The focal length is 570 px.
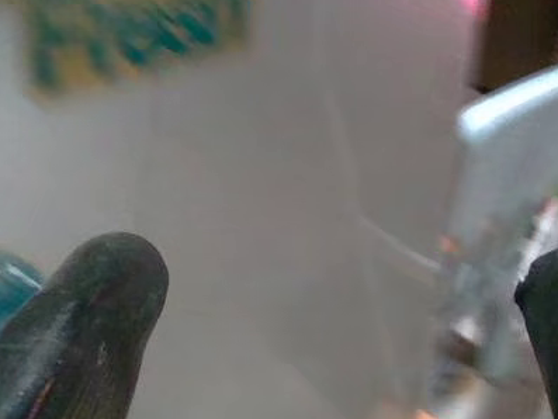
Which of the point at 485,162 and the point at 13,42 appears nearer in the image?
the point at 13,42

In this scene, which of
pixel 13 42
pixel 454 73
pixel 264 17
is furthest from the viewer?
pixel 454 73

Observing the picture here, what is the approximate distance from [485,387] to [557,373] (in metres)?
1.085

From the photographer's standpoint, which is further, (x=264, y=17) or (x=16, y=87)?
(x=264, y=17)

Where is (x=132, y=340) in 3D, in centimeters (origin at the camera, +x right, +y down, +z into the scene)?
(-2.1, 1.9, 8.2)

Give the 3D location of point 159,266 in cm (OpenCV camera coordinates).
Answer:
(-2.1, 1.0, 9.9)

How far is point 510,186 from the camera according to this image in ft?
2.565

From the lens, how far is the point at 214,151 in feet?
1.058

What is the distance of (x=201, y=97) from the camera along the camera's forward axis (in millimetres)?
304

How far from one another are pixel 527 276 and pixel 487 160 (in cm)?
62.6

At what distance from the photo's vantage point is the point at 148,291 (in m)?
0.091

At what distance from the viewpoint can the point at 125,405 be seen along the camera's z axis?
3.33 inches

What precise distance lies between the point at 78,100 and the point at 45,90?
1.5cm

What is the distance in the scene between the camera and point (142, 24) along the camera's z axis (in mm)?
267

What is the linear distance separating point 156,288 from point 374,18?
327 mm

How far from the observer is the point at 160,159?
30.0 cm

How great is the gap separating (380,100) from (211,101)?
154 millimetres

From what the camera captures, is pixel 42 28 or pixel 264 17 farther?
pixel 264 17

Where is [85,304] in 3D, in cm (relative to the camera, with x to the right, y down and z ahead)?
(-2.5, 1.2, 7.2)

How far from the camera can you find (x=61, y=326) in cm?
6.7

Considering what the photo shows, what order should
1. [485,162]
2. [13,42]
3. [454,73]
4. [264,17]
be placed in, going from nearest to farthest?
[13,42], [264,17], [454,73], [485,162]

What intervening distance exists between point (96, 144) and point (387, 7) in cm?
22.1

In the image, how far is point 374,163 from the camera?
1.436ft
